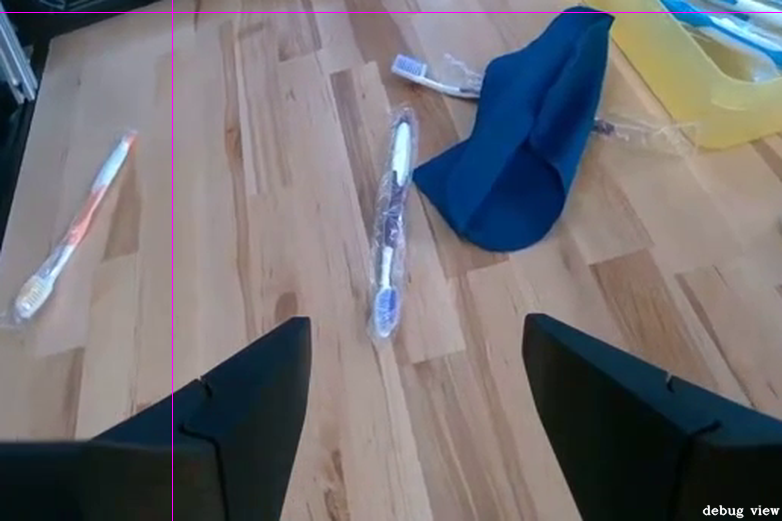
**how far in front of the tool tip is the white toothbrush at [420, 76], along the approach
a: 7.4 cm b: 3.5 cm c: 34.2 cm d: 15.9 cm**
c

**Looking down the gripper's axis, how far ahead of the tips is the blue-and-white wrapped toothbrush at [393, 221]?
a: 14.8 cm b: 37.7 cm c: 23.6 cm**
c

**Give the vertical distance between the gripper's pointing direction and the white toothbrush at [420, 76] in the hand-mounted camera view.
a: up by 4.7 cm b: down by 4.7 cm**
a

